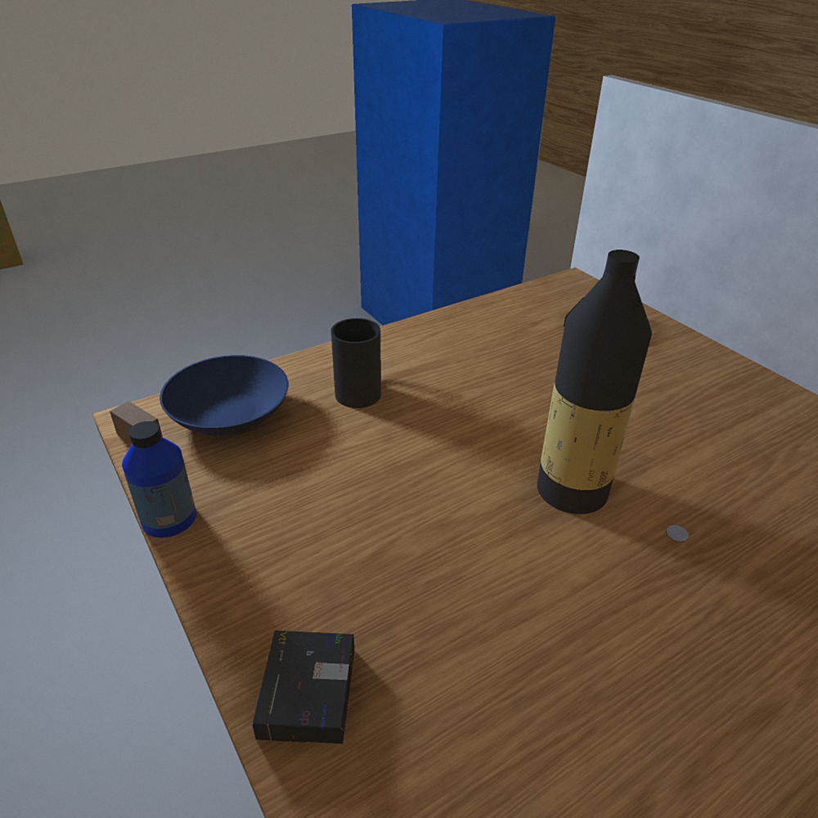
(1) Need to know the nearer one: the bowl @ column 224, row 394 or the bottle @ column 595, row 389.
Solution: The bottle
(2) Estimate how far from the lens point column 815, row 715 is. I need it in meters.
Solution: 0.607 m
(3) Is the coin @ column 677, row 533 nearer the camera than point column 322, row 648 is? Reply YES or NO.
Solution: NO
